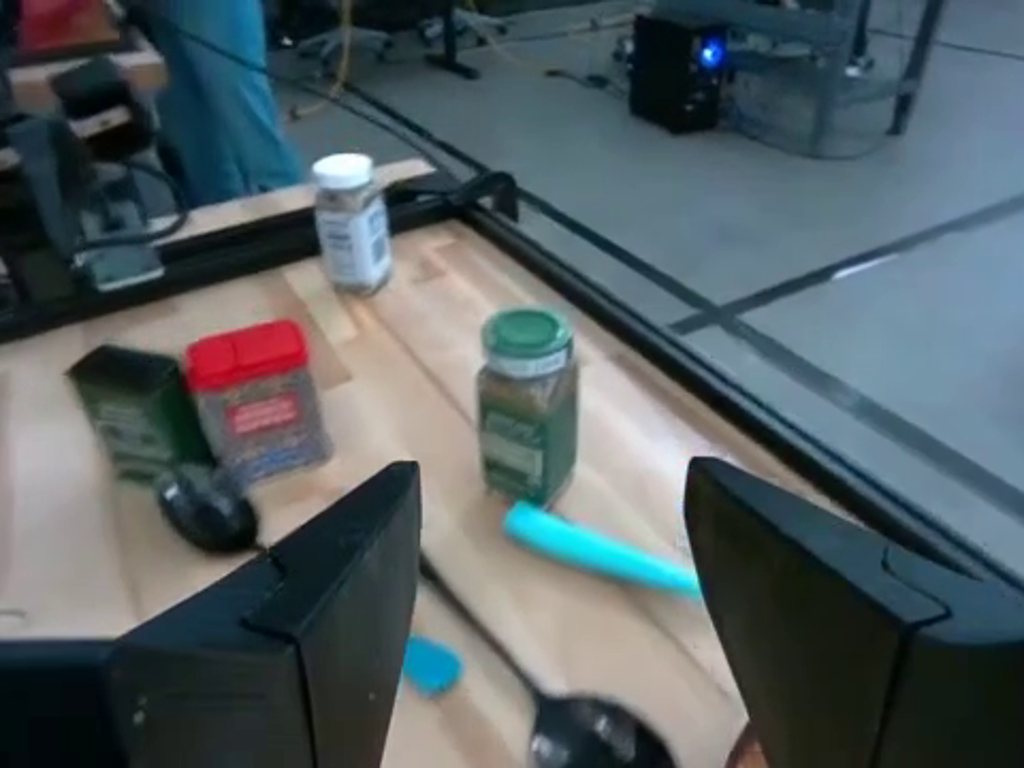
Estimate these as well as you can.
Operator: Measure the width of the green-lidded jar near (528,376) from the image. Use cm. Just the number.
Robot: 5.1
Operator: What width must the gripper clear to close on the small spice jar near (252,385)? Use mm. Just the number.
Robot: 62
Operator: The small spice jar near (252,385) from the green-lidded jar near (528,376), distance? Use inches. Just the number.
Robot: 6.1
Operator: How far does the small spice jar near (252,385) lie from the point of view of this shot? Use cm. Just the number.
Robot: 37.8
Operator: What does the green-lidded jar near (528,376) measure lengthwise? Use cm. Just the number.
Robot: 10.5
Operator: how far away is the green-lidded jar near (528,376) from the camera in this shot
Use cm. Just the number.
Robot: 33.4
